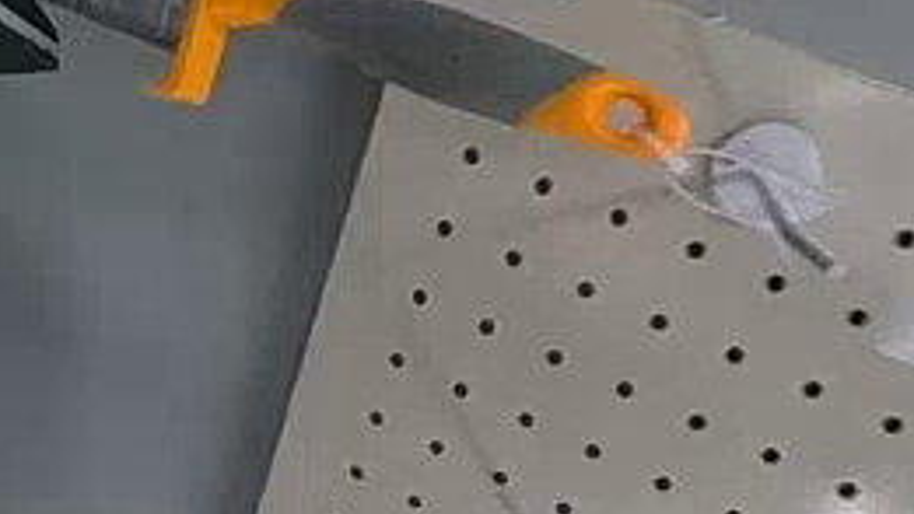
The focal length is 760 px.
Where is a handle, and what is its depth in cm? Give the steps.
Location: (474, 64)
Endpoints: (472, 109), (500, 30)
Size in pixels = √((500 − 472)² + (109 − 30)²) = 84 px
Real size ≈ 1.7 cm
Distance = focal length × real size / size in pixels = 760 × 1.7 / 84 = 15.4 cm
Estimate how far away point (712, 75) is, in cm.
24.2
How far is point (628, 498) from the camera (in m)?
0.298
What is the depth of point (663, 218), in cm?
26.1
